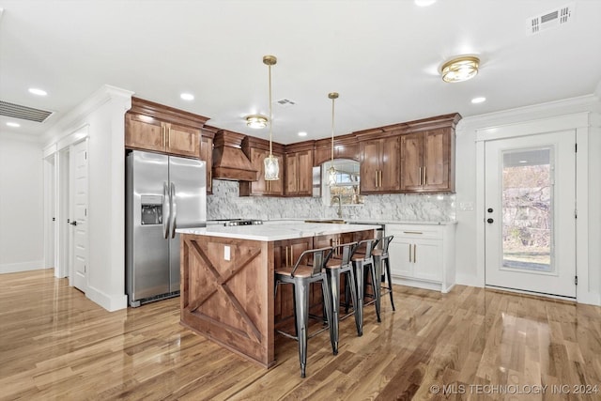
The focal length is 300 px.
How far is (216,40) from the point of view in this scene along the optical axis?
8.13ft

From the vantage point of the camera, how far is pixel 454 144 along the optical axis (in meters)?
4.61

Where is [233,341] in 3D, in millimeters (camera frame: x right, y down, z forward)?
(-554, 1162, 2496)

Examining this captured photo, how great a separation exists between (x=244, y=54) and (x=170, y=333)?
104 inches

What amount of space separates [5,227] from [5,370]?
181 inches

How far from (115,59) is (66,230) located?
11.8 ft

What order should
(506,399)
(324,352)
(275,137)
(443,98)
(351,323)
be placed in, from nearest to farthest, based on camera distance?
(506,399) < (324,352) < (351,323) < (443,98) < (275,137)

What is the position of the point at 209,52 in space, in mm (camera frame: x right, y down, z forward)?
(-797, -1305, 2662)

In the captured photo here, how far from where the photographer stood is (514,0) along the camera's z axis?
2.01 meters

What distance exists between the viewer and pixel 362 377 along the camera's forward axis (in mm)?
2109

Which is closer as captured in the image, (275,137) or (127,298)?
(127,298)

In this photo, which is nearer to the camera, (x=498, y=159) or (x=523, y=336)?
(x=523, y=336)

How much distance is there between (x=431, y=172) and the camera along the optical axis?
4598 mm

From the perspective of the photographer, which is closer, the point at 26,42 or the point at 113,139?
the point at 26,42

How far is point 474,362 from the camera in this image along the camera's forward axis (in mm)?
2289

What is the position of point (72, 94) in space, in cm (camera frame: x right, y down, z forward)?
(-275, -128, 365)

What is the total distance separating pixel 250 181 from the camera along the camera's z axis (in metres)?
5.90

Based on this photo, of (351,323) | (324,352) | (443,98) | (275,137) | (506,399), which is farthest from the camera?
(275,137)

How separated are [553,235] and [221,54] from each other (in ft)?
15.0

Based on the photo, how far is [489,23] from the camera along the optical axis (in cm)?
225

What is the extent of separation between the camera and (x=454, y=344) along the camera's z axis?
2.60m

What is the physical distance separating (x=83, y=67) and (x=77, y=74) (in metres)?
0.25

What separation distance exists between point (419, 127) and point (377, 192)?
1.23 meters
